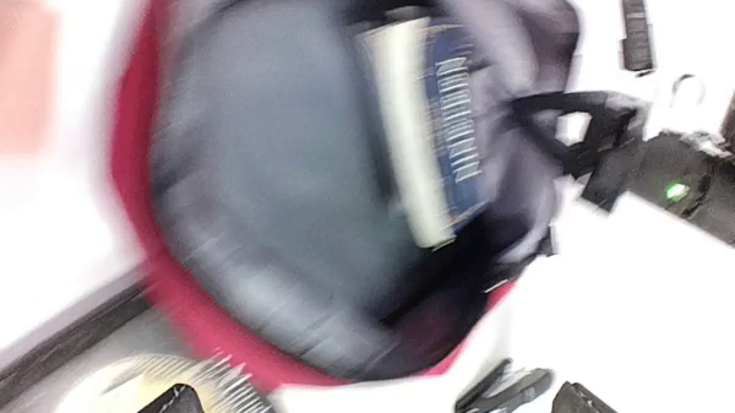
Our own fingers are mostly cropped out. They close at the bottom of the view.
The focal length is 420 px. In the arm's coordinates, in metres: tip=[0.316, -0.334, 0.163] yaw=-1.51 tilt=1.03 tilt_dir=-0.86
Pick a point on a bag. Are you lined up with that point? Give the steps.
Bag: at (267, 178)
Spot straight below the gripper: (154, 321)
Error right in the picture ≈ 0.063 m
Error up in the picture ≈ 0.076 m
Picture right, in the arm's axes = (cos(yaw), sin(yaw)) = (cos(-1.51), sin(-1.51)) = (0.061, -0.998)
Picture up, in the arm's axes = (-sin(yaw), cos(yaw)) = (0.998, 0.061)
Move = error right × picture right + error up × picture up = 0.063 × (0.061, -0.998) + 0.076 × (0.998, 0.061) = (0.080, -0.058) m
Target = tip + move = (0.316, -0.334) + (0.080, -0.058) = (0.396, -0.392) m
Distance to move = √(0.080² + (-0.058)²) = 0.099 m
Lined up (within 0.02 m)? 0.099 ≥ 0.02, so no
